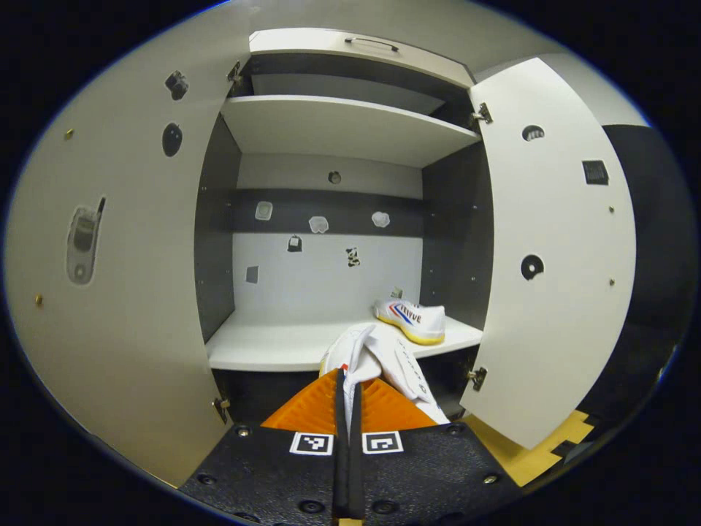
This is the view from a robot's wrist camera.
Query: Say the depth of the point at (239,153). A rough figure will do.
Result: Approx. 44 cm
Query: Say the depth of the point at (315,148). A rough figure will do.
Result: Approx. 48 cm
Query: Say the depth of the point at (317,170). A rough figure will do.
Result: Approx. 52 cm
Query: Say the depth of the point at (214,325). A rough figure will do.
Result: Approx. 35 cm
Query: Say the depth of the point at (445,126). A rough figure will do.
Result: Approx. 35 cm
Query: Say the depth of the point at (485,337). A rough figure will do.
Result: Approx. 35 cm
